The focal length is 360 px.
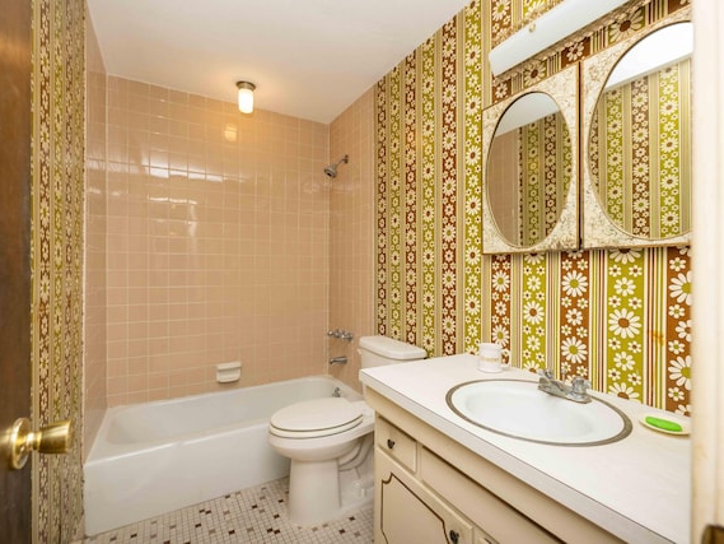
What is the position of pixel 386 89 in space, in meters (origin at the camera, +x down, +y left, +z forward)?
(-1.04, -0.14, 2.05)

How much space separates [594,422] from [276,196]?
226 centimetres

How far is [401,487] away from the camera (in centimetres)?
108

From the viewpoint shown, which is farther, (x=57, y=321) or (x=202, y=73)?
(x=202, y=73)

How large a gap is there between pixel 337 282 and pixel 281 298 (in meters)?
0.42

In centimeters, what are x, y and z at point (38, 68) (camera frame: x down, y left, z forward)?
(-53, 84, 96)

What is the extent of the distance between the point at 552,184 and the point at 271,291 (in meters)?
1.94

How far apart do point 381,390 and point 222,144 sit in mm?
2020

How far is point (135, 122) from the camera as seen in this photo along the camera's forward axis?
2.17 meters

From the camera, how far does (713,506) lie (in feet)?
0.80

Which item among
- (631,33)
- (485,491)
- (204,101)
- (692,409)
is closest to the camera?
(692,409)

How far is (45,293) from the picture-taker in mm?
1050

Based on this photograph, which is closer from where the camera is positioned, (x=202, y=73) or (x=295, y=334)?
(x=202, y=73)

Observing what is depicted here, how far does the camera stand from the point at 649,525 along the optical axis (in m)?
0.50

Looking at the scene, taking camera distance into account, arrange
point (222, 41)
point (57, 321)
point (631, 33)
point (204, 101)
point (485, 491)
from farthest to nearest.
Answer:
point (204, 101)
point (222, 41)
point (57, 321)
point (631, 33)
point (485, 491)

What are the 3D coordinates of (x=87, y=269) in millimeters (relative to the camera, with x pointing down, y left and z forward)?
(-11, 1228, 1644)

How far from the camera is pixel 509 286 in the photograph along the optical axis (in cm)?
131

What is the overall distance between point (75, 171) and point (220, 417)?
1624 millimetres

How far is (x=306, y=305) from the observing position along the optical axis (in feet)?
8.81

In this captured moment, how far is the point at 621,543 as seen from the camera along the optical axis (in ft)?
1.76

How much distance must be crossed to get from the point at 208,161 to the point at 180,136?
0.67ft

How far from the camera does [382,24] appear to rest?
1.63 meters

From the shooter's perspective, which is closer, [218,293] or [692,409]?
[692,409]
